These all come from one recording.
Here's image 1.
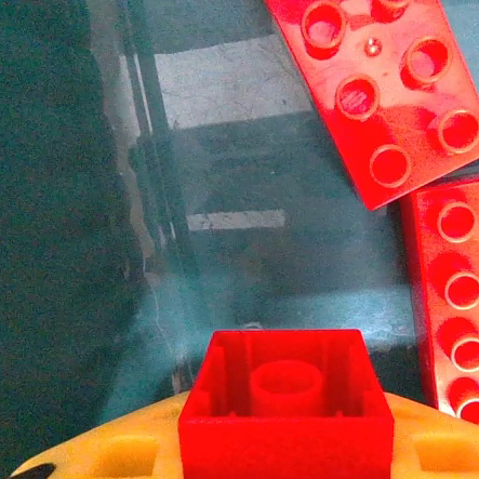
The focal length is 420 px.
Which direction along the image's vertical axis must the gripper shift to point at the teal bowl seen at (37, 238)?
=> up
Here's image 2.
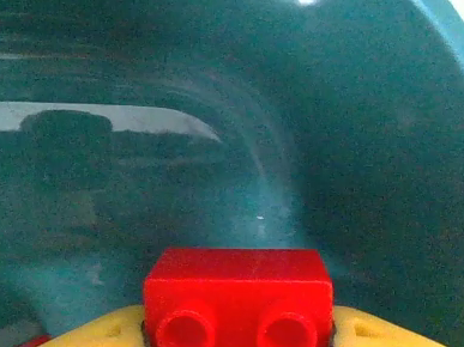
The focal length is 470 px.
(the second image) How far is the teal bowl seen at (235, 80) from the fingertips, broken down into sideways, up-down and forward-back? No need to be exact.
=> left: 0 mm / up: 40 mm / forward: 41 mm
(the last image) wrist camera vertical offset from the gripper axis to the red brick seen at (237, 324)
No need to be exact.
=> up: 13 mm
